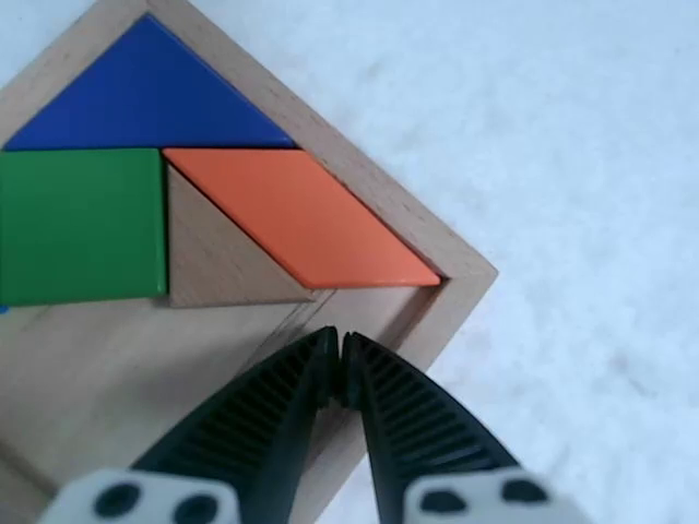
The orange parallelogram at pixel column 300, row 218 is how far from the camera? Tell me briefly.
I'd say 0.118m.
Okay, the spot at pixel column 68, row 478 versus the spot at pixel column 433, row 98: which one's closer to the camera? Tell me briefly.
the spot at pixel column 68, row 478
Does the spot at pixel column 636, row 307 lie beyond 0.1m of the camera? Answer yes or no.
yes
Depth estimate for the spot at pixel column 1, row 425, please. Tell me briefly.
Depth: 0.109m.
